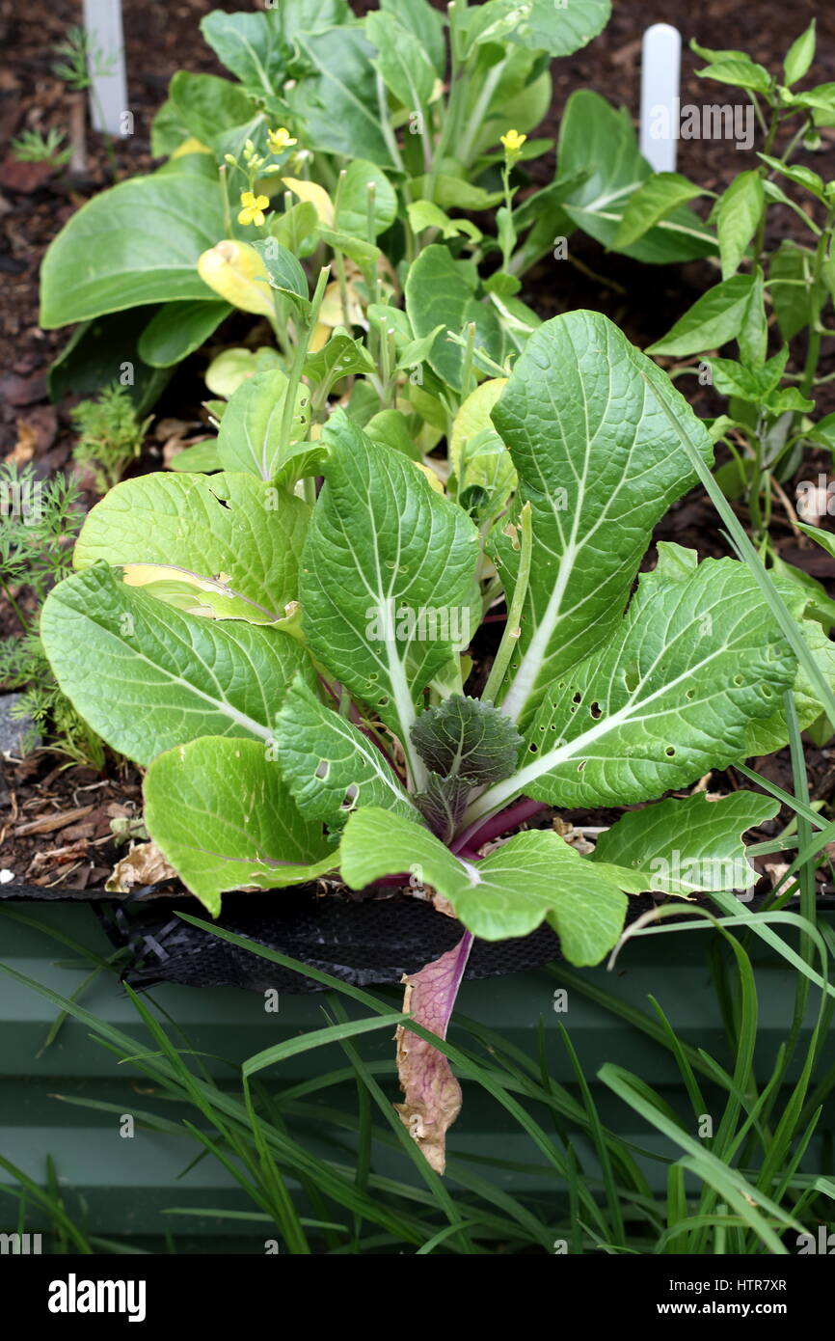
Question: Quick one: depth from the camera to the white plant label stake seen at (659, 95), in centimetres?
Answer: 125.3 cm

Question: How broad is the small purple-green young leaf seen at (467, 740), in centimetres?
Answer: 5.4 cm

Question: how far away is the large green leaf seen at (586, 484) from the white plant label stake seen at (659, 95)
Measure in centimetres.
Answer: 42.0 cm

